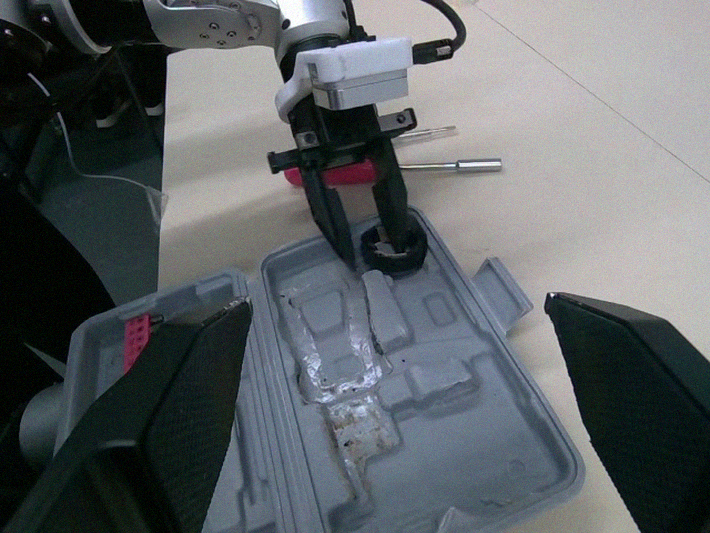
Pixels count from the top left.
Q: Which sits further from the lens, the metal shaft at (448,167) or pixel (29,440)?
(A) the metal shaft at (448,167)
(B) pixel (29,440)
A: A
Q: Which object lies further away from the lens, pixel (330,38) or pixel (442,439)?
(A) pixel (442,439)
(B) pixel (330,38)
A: B
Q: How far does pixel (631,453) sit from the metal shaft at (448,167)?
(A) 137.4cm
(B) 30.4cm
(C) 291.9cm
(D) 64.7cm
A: B
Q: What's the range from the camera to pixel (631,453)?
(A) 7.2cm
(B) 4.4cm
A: A
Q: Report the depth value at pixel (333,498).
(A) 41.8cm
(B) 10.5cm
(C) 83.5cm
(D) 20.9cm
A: D
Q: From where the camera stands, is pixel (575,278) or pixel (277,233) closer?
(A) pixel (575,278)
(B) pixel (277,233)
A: A
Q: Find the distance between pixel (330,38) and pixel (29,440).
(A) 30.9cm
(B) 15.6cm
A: A
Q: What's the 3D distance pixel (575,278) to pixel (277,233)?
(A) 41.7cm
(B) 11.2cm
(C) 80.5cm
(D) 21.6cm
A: D
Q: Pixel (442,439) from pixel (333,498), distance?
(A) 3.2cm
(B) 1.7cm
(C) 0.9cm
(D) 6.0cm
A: D
